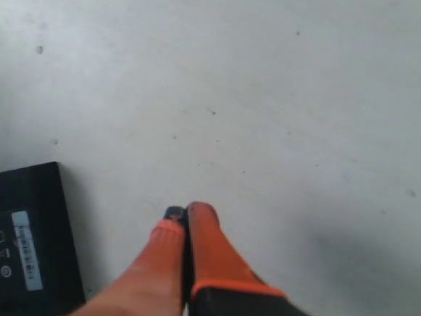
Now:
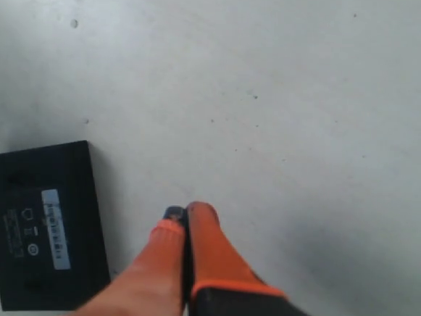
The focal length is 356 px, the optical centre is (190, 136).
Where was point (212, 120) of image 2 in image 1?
[175, 136]
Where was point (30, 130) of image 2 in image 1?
[1, 153]
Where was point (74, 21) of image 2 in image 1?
[39, 47]
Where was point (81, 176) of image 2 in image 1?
[51, 197]
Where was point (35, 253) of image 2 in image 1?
[8, 275]
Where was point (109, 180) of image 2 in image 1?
[79, 199]
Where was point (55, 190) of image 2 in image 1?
[24, 212]
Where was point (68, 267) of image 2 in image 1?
[40, 287]
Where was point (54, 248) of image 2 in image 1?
[26, 269]
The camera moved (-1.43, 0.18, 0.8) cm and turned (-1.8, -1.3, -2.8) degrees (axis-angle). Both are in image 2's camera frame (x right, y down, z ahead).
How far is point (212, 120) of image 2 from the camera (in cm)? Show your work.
Match in image 1: (175, 136)
Lens distortion: small
With the camera's turn undone = (175, 136) rotated by (1.8, 1.3, 2.8) degrees = (183, 124)
Shift in x = 183 - 212 = -29 px
Pixels from centre = 183 - 190 = -7 px
Depth = (focal length · move right - pixels from centre · move ahead) / shift = (356 · (-1.43) - (-7) · 0.8) / (-29) = (-509.08 - (-5.6)) / (-29) = -503.48 / (-29) = 17.4 cm
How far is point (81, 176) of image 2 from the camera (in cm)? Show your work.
Match in image 1: (51, 197)
Lens distortion: small
With the camera's turn undone = (51, 197) rotated by (1.8, 1.3, 2.8) degrees = (58, 179)
Shift in x = 58 - 81 = -23 px
Pixels from centre = 58 - 190 = -132 px
Depth = (focal length · move right - pixels from centre · move ahead) / shift = (356 · (-1.43) - (-132) · 0.8) / (-23) = (-509.08 - (-105.6)) / (-23) = -403.48 / (-23) = 17.5 cm
